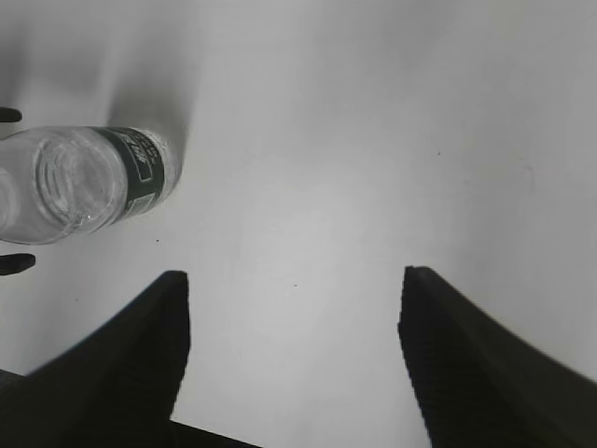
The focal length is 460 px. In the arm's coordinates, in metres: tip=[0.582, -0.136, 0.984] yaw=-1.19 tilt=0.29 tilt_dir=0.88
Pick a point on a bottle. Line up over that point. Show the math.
Bottle: pixel (89, 182)
Going straight down, the gripper lands at: (331, 192)
Error right in the picture ≈ -0.108 m
Error up in the picture ≈ 0.020 m
Picture right, in the arm's axes = (cos(yaw), sin(yaw)) = (cos(-1.19), sin(-1.19)) = (0.372, -0.928)
Picture up, in the arm's axes = (-sin(yaw), cos(yaw)) = (0.928, 0.372)
Move = error right * picture right + error up * picture up = -0.108 * (0.372, -0.928) + 0.020 * (0.928, 0.372) = (-0.022, 0.108) m
Target = tip + move = (0.582, -0.136) + (-0.022, 0.108) = (0.560, -0.028) m
Length of the move = sqrt((-0.022)^2 + 0.108^2) = 0.110 m
Lined up to begin with (within 0.02 m)? 0.110 >= 0.02, so no
